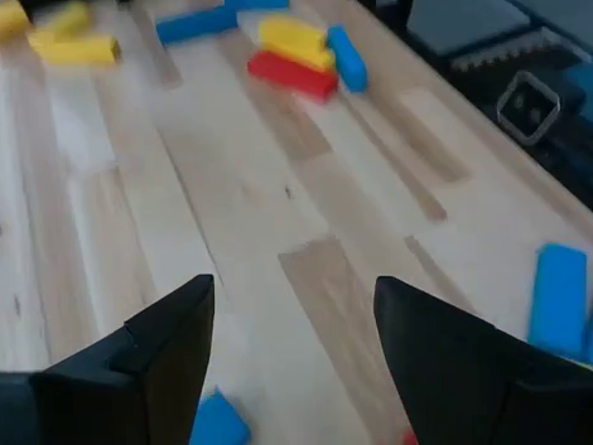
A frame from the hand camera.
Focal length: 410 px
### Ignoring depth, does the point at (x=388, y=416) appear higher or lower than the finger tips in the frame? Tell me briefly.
The point at (x=388, y=416) is lower in the frame.

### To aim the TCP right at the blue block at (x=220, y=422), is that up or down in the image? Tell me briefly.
In the picture, down.

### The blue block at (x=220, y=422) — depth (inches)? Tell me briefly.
8.3 inches or so.

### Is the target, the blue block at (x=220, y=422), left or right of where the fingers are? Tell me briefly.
I'd say left.

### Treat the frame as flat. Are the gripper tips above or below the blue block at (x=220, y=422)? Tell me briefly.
In the frame, the gripper tips are above the blue block at (x=220, y=422).

